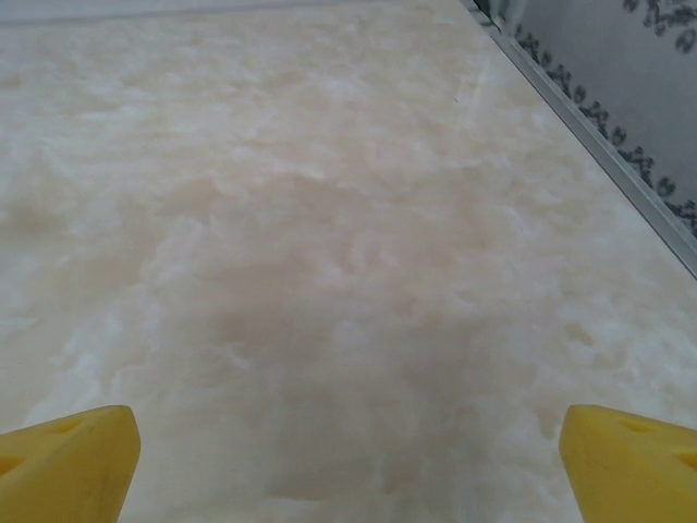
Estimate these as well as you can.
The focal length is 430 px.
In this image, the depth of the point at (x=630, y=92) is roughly 33 cm.
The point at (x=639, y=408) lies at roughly 18 cm from the camera.
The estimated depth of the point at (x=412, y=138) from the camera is 28 cm.
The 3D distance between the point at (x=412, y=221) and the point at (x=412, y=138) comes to 7 cm.
